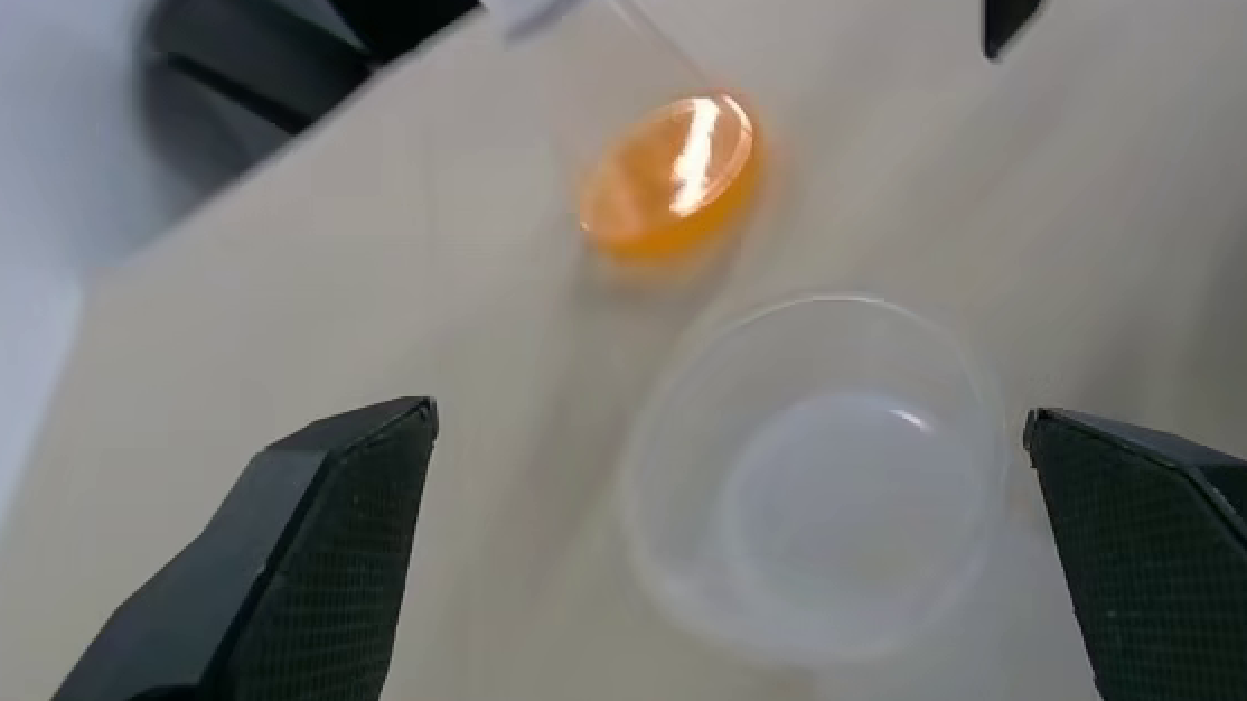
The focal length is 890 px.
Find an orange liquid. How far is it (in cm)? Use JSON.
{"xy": [677, 182], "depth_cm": 42.4}
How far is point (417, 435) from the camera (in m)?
0.095
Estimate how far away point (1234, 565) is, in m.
0.067
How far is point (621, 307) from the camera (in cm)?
42.7
